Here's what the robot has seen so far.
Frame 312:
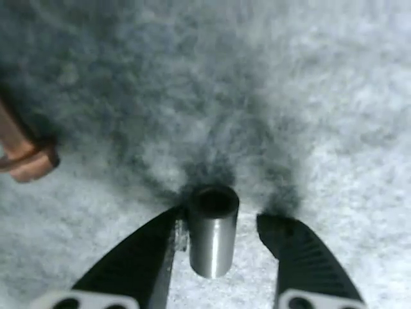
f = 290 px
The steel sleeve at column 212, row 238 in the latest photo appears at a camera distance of 0.096 m.
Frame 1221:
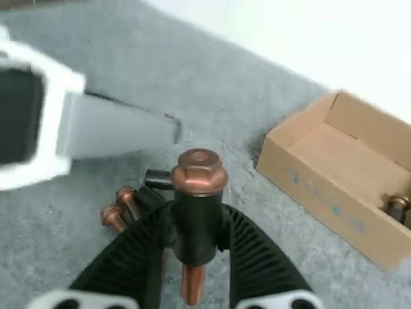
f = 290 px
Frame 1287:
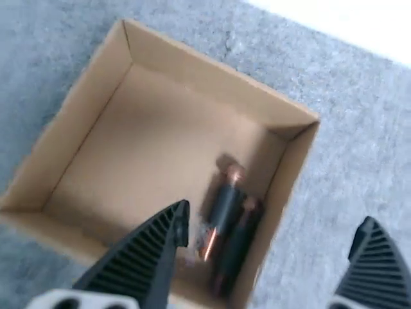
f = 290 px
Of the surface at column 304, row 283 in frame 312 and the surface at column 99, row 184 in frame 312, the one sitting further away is the surface at column 99, row 184 in frame 312.
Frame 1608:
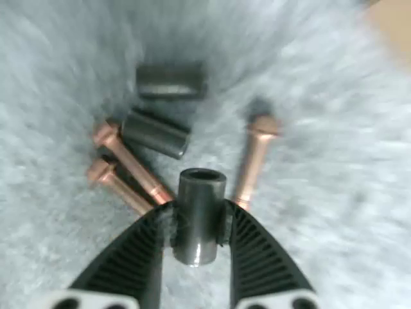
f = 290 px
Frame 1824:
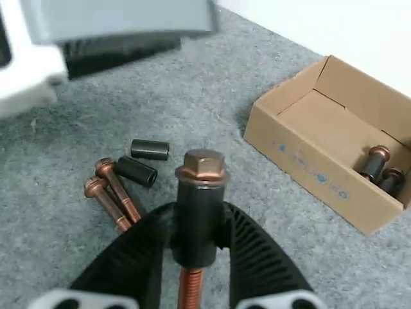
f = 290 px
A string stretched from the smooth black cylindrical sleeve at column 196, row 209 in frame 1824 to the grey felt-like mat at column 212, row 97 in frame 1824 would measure 0.266 m.
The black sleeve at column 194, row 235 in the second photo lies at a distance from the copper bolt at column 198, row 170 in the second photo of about 0.026 m.
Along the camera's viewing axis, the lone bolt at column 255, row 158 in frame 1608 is 0.156 m out.
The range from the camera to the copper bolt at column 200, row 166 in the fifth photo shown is 0.102 m.
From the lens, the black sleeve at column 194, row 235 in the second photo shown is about 0.107 m away.
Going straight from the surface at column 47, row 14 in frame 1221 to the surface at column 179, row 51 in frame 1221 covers 0.278 m.
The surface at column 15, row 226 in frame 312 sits 0.125 m from the camera.
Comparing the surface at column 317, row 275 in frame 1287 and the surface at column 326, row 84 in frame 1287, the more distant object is the surface at column 326, row 84 in frame 1287.
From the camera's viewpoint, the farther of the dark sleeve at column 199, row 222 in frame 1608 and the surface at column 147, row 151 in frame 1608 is the surface at column 147, row 151 in frame 1608.
